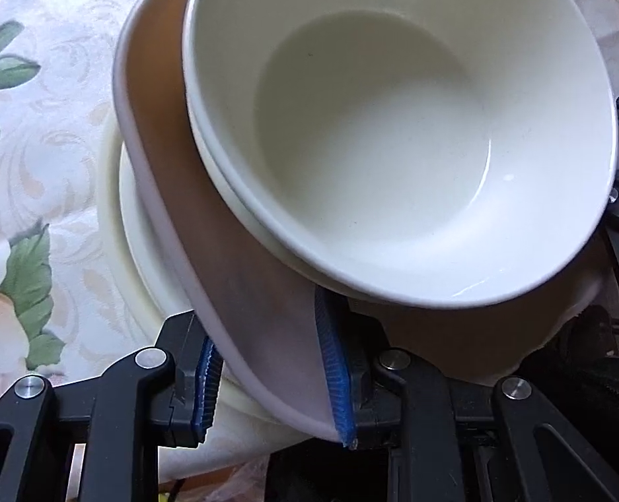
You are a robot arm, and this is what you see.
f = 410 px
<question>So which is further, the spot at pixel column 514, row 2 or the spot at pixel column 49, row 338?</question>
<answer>The spot at pixel column 49, row 338 is the more distant one.</answer>
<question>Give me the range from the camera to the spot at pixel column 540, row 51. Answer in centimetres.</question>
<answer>9.7 cm from the camera.</answer>
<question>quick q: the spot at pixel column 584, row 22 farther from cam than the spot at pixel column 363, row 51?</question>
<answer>no</answer>
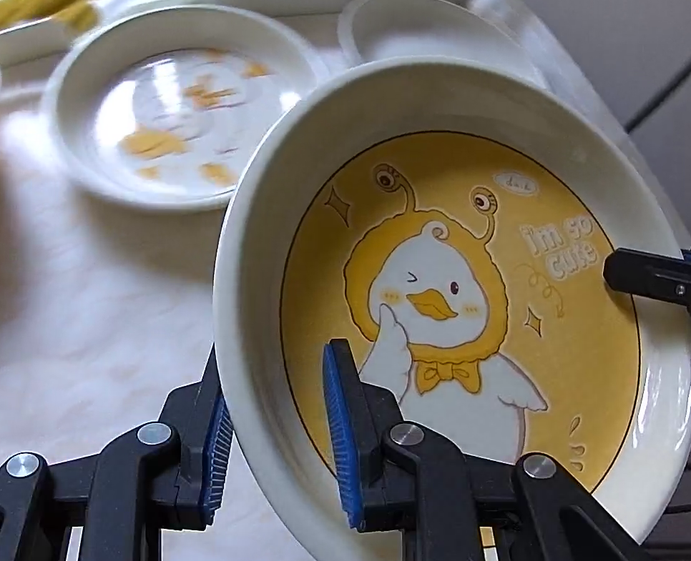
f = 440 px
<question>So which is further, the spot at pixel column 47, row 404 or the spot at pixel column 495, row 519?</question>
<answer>The spot at pixel column 47, row 404 is the more distant one.</answer>
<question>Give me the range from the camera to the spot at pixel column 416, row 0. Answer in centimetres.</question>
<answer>32.6 cm from the camera.</answer>
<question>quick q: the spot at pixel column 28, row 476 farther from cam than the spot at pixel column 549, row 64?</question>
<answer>no</answer>
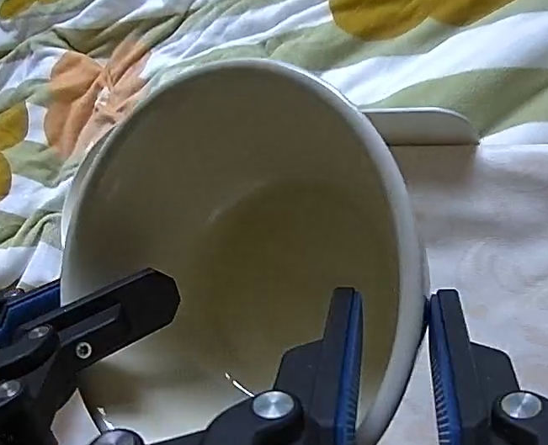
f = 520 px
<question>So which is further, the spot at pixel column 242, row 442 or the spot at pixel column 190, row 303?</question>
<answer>The spot at pixel column 190, row 303 is the more distant one.</answer>
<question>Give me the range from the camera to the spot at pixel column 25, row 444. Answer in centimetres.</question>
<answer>10.0 cm from the camera.</answer>
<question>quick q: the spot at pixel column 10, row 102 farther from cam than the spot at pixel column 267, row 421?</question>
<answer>yes</answer>
